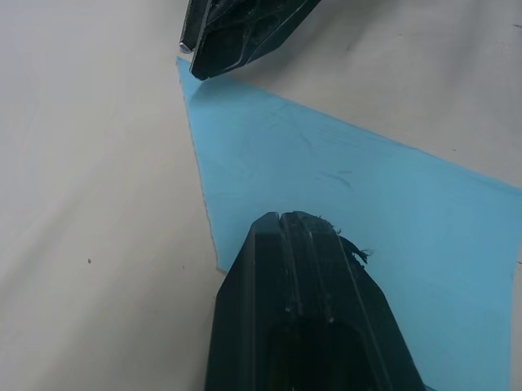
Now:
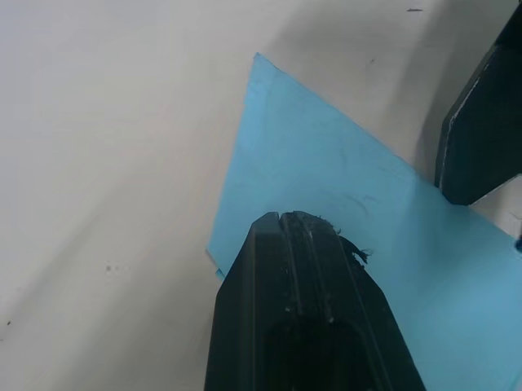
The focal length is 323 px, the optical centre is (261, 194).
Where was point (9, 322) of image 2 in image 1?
out of view
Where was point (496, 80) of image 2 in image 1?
moved
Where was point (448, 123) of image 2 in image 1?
moved
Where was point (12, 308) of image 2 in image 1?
out of view
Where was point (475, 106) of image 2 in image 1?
moved
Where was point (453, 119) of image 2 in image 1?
moved
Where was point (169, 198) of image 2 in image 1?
[141, 191]
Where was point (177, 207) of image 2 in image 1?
[150, 200]
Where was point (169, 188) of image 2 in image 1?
[141, 181]
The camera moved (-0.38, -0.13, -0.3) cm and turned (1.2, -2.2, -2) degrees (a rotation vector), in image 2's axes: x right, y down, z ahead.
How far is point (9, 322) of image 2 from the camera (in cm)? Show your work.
Match in image 1: out of view, so can't triangulate
Depth ~ 9.6 cm
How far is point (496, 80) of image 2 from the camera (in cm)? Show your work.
Match in image 1: it moved, so can't triangulate
Depth ~ 8.5 cm
